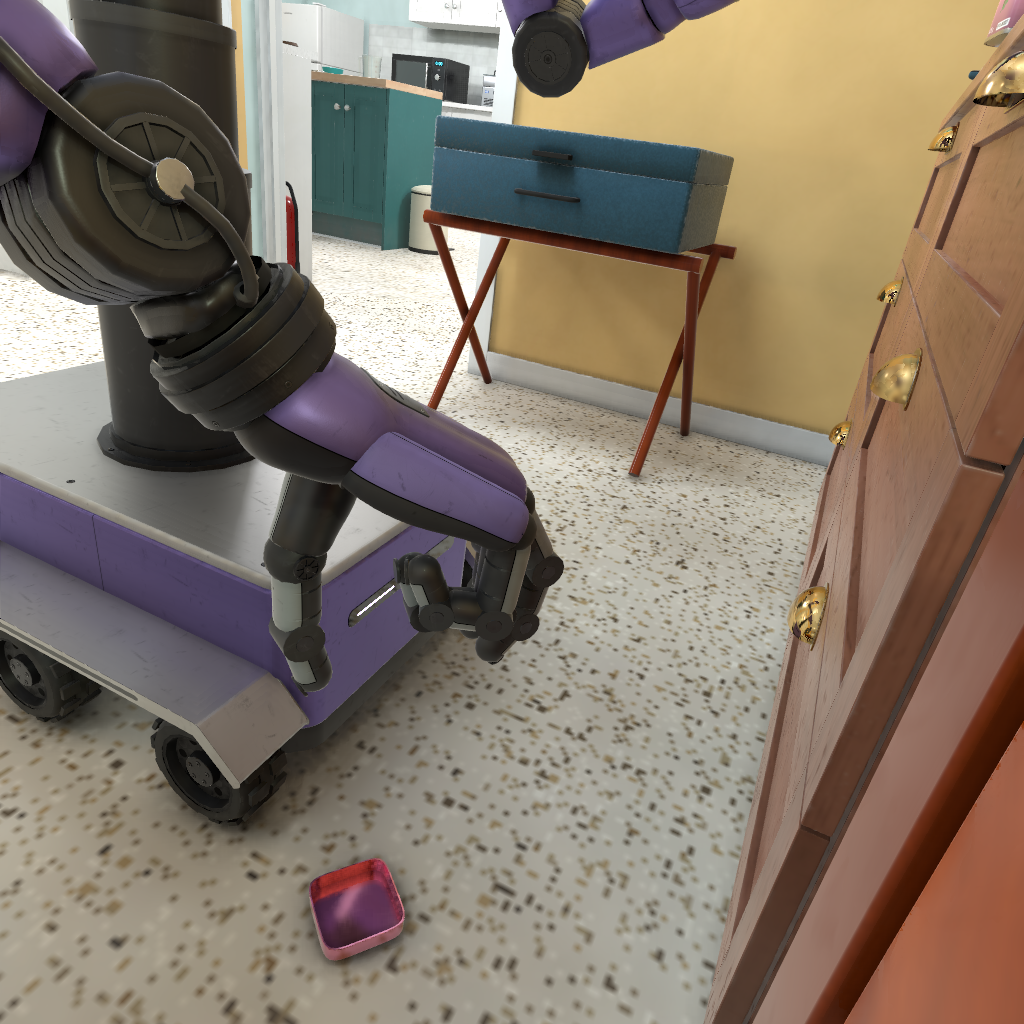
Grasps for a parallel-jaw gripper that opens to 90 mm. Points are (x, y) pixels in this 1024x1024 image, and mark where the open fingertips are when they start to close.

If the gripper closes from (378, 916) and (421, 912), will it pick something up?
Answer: Yes

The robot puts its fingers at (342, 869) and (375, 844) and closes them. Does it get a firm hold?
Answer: No

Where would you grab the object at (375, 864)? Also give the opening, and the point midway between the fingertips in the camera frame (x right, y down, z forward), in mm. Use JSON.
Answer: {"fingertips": [[304, 895], [398, 883]], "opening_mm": 90, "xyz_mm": [-156, 368, 697]}

